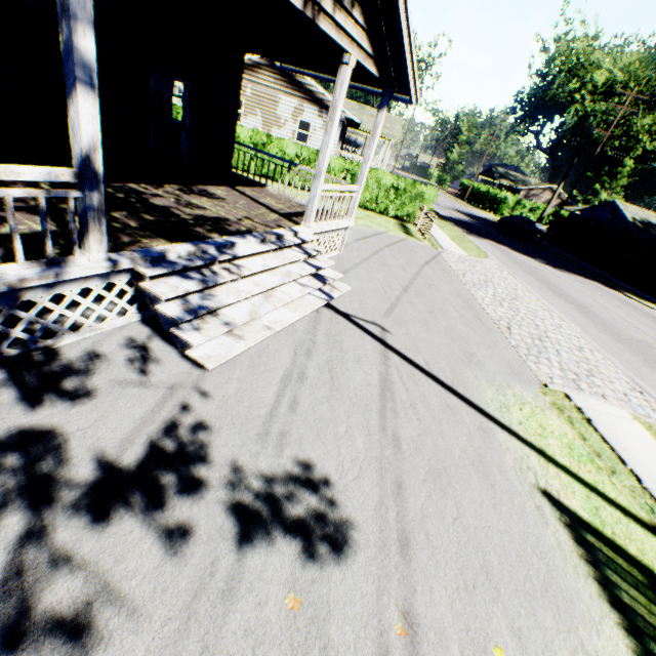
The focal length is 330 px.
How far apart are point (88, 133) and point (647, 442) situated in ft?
30.7

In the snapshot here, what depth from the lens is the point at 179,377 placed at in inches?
166

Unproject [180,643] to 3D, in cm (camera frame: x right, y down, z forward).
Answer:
(-99, 212, 220)

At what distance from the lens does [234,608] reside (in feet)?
7.98

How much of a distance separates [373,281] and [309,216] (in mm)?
2620

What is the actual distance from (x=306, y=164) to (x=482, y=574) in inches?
750

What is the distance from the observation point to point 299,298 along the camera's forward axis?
21.8 feet

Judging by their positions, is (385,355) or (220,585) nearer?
(220,585)

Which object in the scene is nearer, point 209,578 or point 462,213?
point 209,578

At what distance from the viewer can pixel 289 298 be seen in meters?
6.08

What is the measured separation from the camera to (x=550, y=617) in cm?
299

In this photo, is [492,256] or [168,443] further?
[492,256]

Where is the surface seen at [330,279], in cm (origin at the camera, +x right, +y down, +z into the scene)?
(6, -111, 746)

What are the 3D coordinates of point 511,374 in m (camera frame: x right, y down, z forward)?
(3.82, 0.97, 6.82)

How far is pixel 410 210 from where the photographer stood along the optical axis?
1886 centimetres

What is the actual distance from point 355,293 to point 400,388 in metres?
3.43

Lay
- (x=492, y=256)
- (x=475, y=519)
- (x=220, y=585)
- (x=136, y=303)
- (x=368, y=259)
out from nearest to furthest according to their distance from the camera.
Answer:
1. (x=220, y=585)
2. (x=475, y=519)
3. (x=136, y=303)
4. (x=368, y=259)
5. (x=492, y=256)

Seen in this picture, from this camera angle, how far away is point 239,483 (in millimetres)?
3248

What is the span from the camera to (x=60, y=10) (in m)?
2.84

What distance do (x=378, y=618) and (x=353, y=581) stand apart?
304mm

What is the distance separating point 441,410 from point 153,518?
4027 millimetres

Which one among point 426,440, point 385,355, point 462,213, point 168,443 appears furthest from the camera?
point 462,213

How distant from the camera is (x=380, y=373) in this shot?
5531 millimetres
